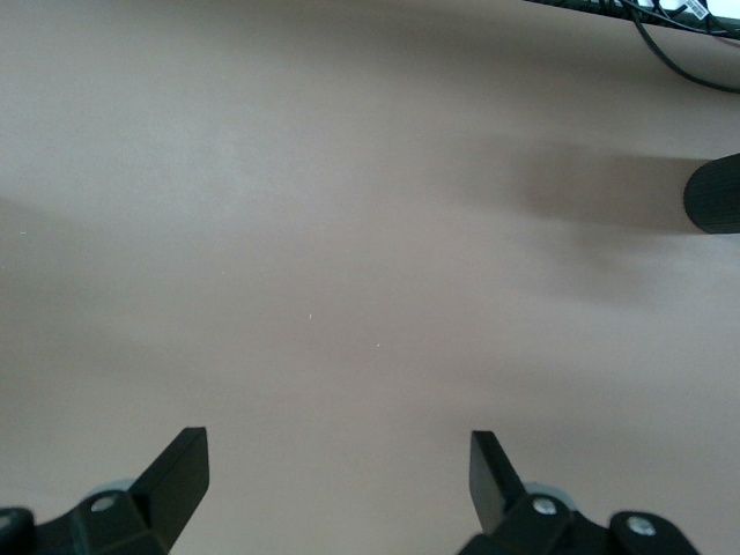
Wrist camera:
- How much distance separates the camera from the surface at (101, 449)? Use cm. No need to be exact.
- Somewhere near 62 cm.
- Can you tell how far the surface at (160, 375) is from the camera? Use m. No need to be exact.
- Close to 0.61 m.
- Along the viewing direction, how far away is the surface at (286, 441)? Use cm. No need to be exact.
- It's about 61 cm away.
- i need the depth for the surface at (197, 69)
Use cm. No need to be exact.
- Close to 58 cm.
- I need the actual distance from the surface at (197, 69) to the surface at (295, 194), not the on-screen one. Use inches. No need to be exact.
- approx 8 in
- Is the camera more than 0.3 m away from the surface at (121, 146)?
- Yes
